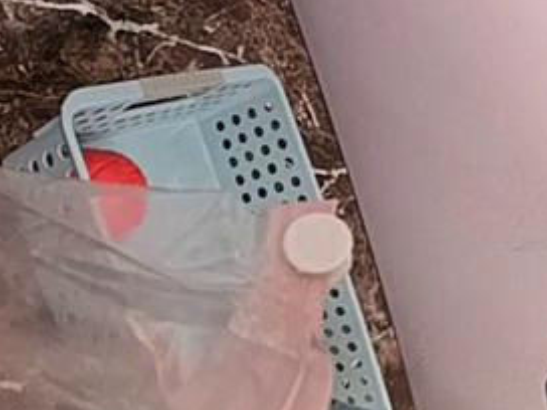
Question: distance the surface at (431, 9) and the zipper near (316, 242)
Answer in inches. Answer in a sentence.
Answer: Taking depth into account, the surface at (431, 9) and the zipper near (316, 242) are 24.8 inches apart.

Question: Can you measure the surface at (443, 290) to the surface at (206, 175)? Answer in inches. Answer in a sentence.
Answer: A straight line from the surface at (443, 290) to the surface at (206, 175) would be 14.2 inches long.

Question: Can you measure the surface at (362, 155) to the surface at (332, 344)? Answer in inches. Answer in a sentence.
Answer: Measured point to point, the surface at (362, 155) and the surface at (332, 344) are 12.7 inches apart.

